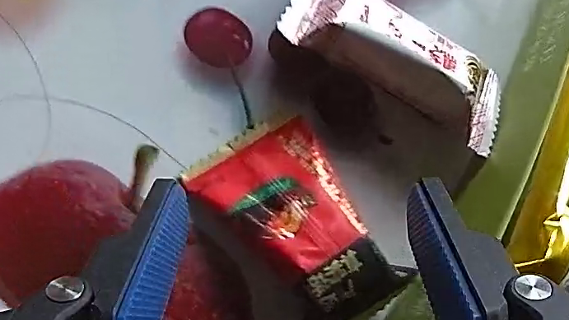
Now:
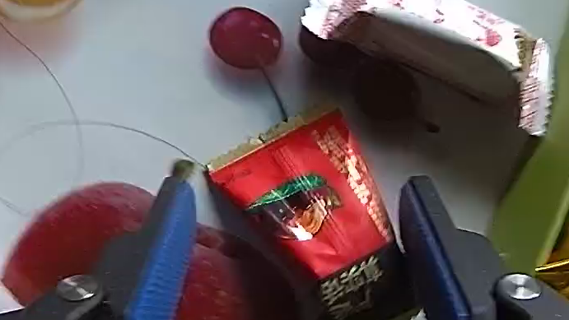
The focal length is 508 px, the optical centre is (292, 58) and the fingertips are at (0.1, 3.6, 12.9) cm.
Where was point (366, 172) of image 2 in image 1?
[334, 173]
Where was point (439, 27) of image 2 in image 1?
[403, 46]
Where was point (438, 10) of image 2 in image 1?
[402, 31]
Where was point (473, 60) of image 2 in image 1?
[430, 80]
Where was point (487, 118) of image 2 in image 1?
[436, 136]
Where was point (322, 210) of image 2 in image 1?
[298, 210]
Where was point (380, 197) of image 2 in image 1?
[349, 195]
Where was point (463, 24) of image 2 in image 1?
[424, 46]
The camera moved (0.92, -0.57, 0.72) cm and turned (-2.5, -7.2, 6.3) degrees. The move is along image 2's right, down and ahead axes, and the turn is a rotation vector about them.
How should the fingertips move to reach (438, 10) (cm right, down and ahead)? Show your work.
In image 1: (402, 31)
Lens distortion: small
With the camera's turn undone = (402, 31) rotated by (2.5, 7.2, -6.3) degrees = (466, -9)
Disparity in x = 466 − 438 = 28 px
Pixels from centre = 466 − 292 = 174 px
Depth = (focal length × move right − pixels from centre × move ahead) ÷ disparity = (508 × 0.92 − 174 × 0.72) ÷ 28 = (467.36 − 125.28) ÷ 28 = 342.08 ÷ 28 = 12.2 cm
Right of the camera = (x − centre x) × depth ÷ focal length = (438 − 292) × 12.2 ÷ 508 = 3.5 cm
Down from the camera = (y − centre y) × depth ÷ focal length = (10 − 58) × 12.2 ÷ 508 = -1.2 cm
From the fingertips = (right, down, depth) − fingertips = (3.5, -1.2, 12.2) − (0.1, 3.6, 12.9) = (3.4, -4.8, -0.7) cm
Would the fingertips close on that exact spot? no
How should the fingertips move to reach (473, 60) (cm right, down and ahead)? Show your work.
In image 1: (430, 80)
Lens distortion: too large to triangulate
Estimated depth ≈ 12.8 cm
Right of the camera ≈ 4.8 cm
Down from the camera ≈ 0.1 cm
From the fingertips = (right, down, depth) − fingertips = (4.8, 0.1, 12.8) − (0.1, 3.6, 12.9) = (4.7, -3.5, -0.1) cm
Would the fingertips close on that exact spot? no
